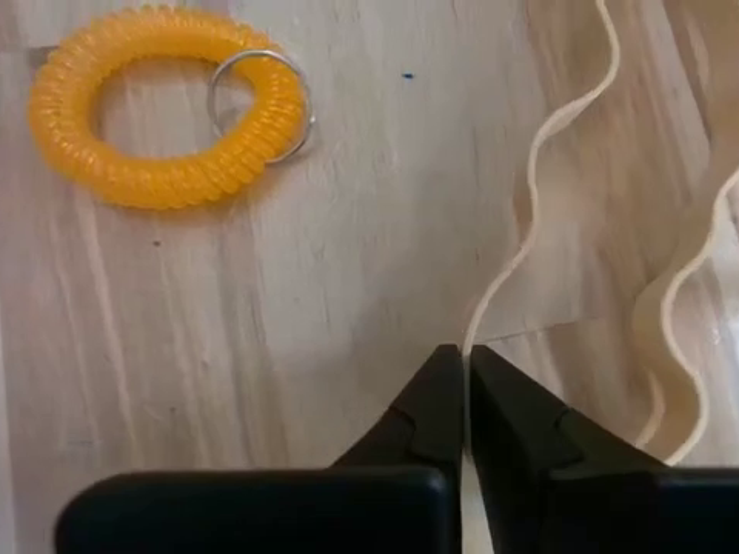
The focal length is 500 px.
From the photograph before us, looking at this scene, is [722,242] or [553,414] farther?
[722,242]

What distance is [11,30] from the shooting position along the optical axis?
12.7cm

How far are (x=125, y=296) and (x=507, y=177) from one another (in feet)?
0.304

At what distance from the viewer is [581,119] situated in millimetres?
126

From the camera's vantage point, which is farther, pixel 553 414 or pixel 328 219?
pixel 328 219

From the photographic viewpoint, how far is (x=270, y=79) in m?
0.118

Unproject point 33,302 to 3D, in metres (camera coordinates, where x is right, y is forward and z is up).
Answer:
(-0.071, 0.115, -0.005)

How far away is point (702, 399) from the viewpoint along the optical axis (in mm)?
105

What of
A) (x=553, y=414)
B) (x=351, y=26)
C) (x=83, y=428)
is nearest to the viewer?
(x=553, y=414)

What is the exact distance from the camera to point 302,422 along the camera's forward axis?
0.110m

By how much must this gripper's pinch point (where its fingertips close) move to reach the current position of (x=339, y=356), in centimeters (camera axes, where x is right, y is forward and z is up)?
(-3.0, 0.6, 0.1)

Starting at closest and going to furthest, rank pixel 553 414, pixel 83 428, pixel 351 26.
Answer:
1. pixel 553 414
2. pixel 83 428
3. pixel 351 26

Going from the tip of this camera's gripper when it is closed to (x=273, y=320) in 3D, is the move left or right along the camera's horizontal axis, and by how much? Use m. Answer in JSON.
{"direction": "left", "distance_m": 0.045}

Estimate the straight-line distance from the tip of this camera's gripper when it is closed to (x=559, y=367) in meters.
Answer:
0.022

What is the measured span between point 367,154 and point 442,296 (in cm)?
3.9

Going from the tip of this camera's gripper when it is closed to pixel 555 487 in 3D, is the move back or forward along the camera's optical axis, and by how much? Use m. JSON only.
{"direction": "back", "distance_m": 0.054}

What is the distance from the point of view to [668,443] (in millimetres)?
105

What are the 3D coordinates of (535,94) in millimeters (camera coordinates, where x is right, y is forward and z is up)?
(44, 127, 48)

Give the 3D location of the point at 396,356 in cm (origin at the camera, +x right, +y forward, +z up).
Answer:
(0.6, 11.3, -1.8)

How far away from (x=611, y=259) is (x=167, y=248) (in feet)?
0.346

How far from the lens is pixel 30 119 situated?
0.116 m

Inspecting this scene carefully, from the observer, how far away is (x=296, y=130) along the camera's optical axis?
119 mm

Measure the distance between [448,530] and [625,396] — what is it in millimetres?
94

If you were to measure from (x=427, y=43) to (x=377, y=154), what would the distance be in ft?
0.113

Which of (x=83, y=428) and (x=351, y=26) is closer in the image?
(x=83, y=428)

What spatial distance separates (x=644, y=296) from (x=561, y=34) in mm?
75

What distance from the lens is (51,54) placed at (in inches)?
4.86
